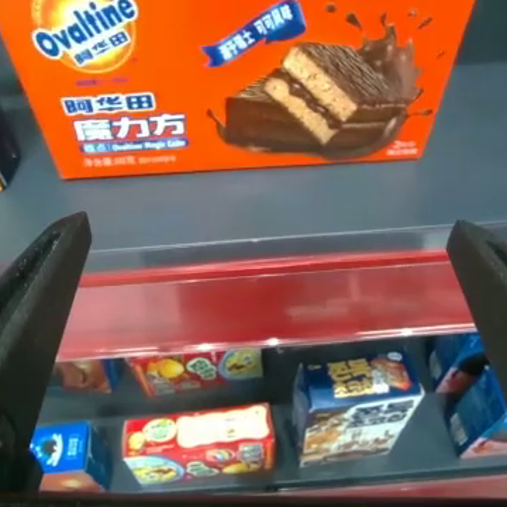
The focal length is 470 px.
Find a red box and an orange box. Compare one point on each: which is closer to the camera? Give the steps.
Red box: at (202, 444), depth ≈ 42.7 cm
Orange box: at (178, 85), depth ≈ 18.4 cm
Comparison: 18.4 < 42.7
Closer: orange box
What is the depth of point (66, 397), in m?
0.53
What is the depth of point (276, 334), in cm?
19.2
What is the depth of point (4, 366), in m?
0.08
